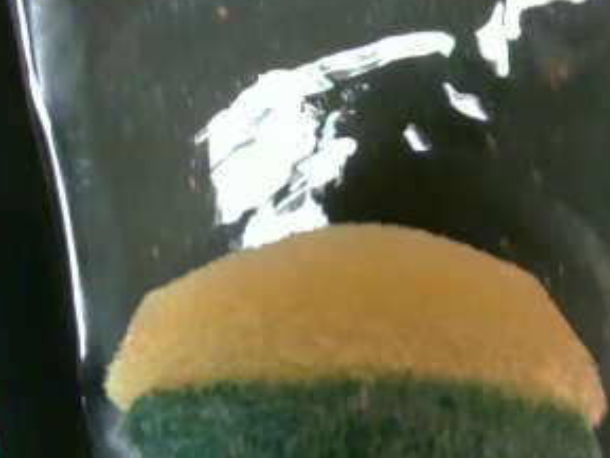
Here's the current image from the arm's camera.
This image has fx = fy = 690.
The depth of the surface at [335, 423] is 6.9 cm.
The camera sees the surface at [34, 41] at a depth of 16.2 cm.
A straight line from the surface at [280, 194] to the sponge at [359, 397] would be 9.8 cm long.
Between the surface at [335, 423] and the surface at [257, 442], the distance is 0.9 cm.
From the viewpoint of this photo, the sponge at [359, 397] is 6.9 cm away.
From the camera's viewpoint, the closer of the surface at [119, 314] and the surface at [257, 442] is the surface at [257, 442].
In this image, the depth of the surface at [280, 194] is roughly 16.3 cm.
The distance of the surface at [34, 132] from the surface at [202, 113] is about 4.0 cm.
